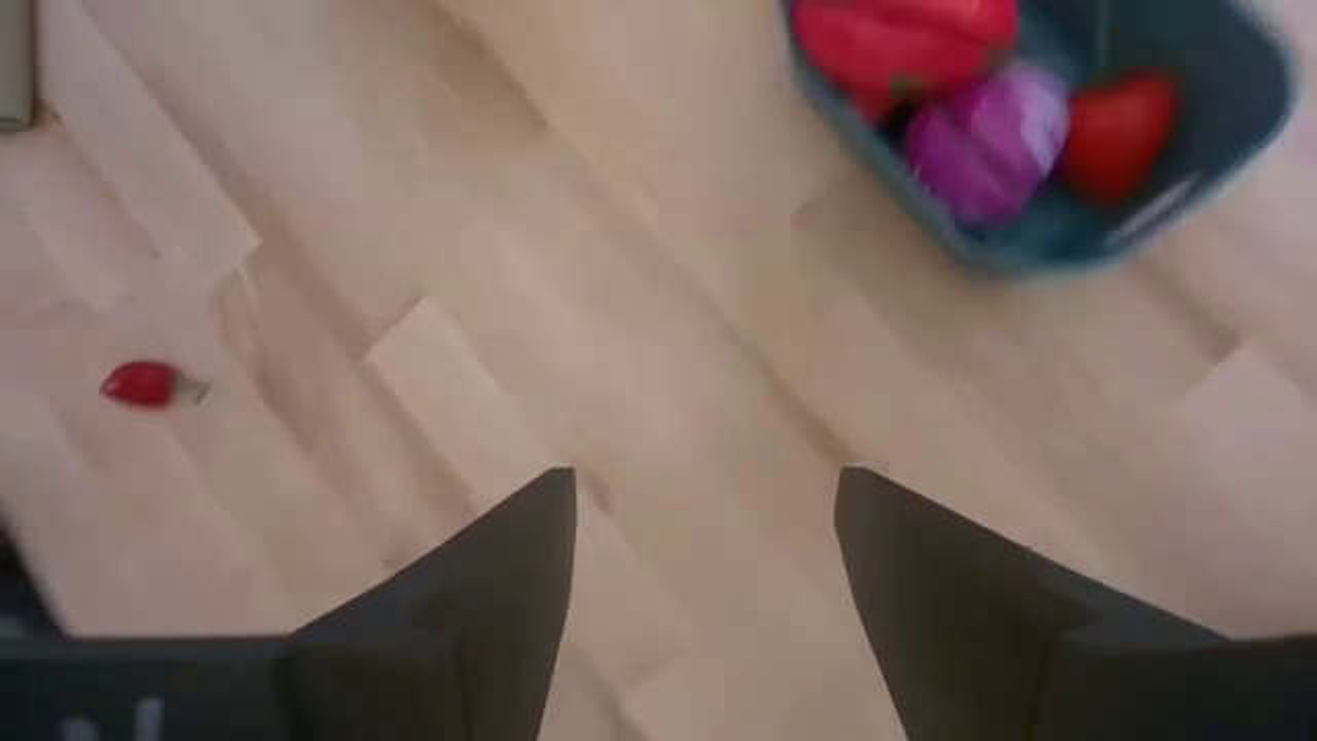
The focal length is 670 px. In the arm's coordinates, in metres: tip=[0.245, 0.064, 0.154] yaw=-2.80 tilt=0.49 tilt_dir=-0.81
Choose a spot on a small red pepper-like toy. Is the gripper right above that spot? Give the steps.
Small red pepper-like toy: pixel (145, 383)
Going straight down, the gripper lands at: (765, 454)
Error right in the picture ≈ -0.282 m
Error up in the picture ≈ 0.029 m
Picture right, in the arm's axes = (cos(yaw), sin(yaw)) = (cos(-2.80), sin(-2.80)) = (-0.942, -0.335)
Picture up, in the arm's axes = (-sin(yaw), cos(yaw)) = (0.335, -0.942)
Move = error right × picture right + error up × picture up = -0.282 × (-0.942, -0.335) + 0.029 × (0.335, -0.942) = (0.275, 0.067) m
Target = tip + move = (0.245, 0.064) + (0.275, 0.067) = (0.520, 0.131) m
Distance to move = √(0.275² + 0.067²) = 0.283 m
Lined up (within 0.02 m)? 0.283 ≥ 0.02, so no
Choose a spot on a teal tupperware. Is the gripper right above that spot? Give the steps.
Teal tupperware: pixel (1204, 40)
Going straight down, the gripper lands at: (765, 454)
Error right in the picture ≈ 0.142 m
Error up in the picture ≈ 0.135 m
Picture right, in the arm's axes = (cos(yaw), sin(yaw)) = (cos(-2.80), sin(-2.80)) = (-0.942, -0.335)
Picture up, in the arm's axes = (-sin(yaw), cos(yaw)) = (0.335, -0.942)
Move = error right × picture right + error up × picture up = 0.142 × (-0.942, -0.335) + 0.135 × (0.335, -0.942) = (-0.089, -0.175) m
Target = tip + move = (0.245, 0.064) + (-0.089, -0.175) = (0.156, -0.111) m
Distance to move = √((-0.089)² + (-0.175)²) = 0.196 m
Lined up (within 0.02 m)? 0.196 ≥ 0.02, so no
